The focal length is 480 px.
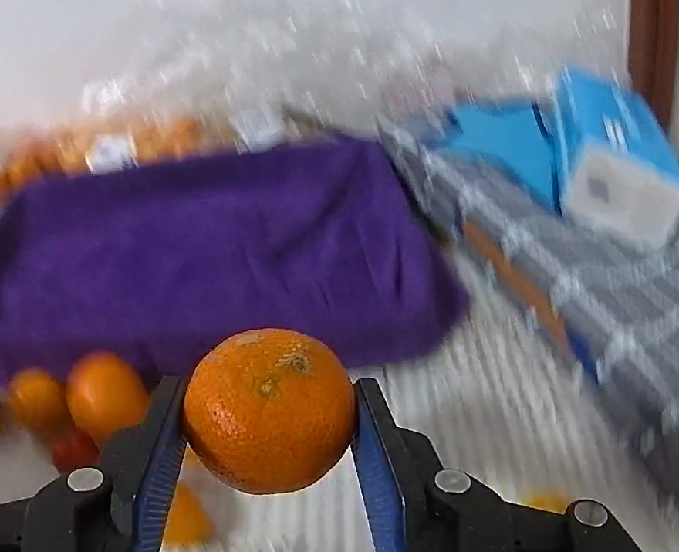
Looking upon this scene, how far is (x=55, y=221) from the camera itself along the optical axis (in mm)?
359

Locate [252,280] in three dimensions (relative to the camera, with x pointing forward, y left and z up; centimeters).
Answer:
(29.1, 5.4, -0.3)

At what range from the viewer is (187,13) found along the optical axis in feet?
1.443

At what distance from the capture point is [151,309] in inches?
10.87

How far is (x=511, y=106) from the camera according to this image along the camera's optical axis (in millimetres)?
391

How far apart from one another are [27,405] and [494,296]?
26.8 cm

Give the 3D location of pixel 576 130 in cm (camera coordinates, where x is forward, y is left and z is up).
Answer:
(28.3, -16.4, 9.5)

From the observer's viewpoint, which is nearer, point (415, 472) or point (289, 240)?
point (415, 472)

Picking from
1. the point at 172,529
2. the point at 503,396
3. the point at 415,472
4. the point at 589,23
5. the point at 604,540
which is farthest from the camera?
the point at 589,23

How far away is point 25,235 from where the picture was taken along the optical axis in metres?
0.346

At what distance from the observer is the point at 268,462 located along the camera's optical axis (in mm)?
91

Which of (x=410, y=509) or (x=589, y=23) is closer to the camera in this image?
(x=410, y=509)

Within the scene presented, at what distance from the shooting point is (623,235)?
0.928ft

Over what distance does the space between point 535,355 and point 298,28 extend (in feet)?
1.270

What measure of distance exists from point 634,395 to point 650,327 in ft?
0.156

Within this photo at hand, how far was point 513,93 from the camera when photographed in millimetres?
455

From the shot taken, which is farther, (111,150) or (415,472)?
(111,150)

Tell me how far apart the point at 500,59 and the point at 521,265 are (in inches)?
13.31

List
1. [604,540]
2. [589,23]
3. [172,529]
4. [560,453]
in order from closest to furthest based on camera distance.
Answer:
[604,540] → [172,529] → [560,453] → [589,23]

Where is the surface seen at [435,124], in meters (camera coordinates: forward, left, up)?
(0.352, -0.077, 0.116)

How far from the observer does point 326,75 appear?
1.482 ft

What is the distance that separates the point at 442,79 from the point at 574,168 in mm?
218

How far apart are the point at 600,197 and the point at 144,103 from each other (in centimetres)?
43.7
